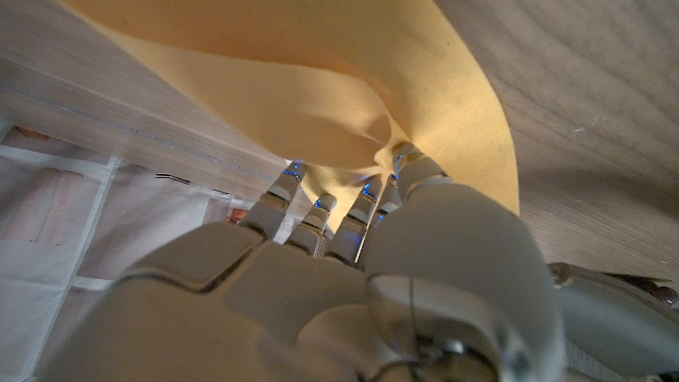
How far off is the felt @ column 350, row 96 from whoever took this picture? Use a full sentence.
The range from the camera to the felt @ column 350, row 96 is 0.103 m.

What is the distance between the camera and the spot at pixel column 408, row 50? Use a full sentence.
The spot at pixel column 408, row 50 sits 0.083 m from the camera.

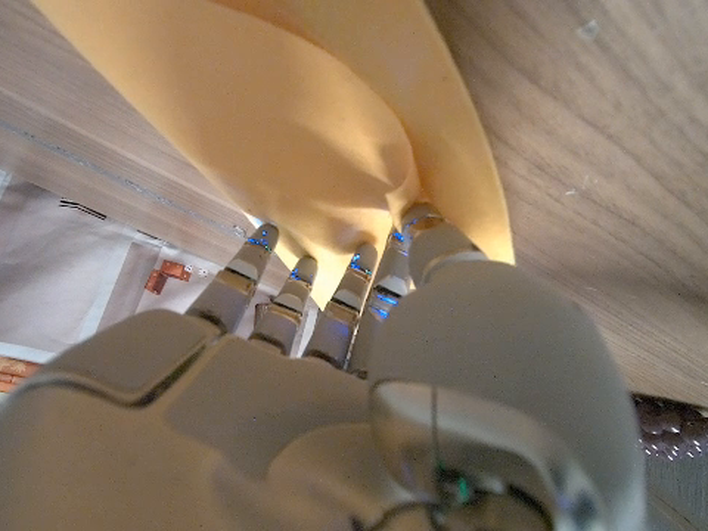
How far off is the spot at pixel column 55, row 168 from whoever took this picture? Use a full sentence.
The range from the camera to the spot at pixel column 55, row 168 is 0.322 m.

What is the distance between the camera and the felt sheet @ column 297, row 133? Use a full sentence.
The felt sheet @ column 297, row 133 sits 0.118 m from the camera.

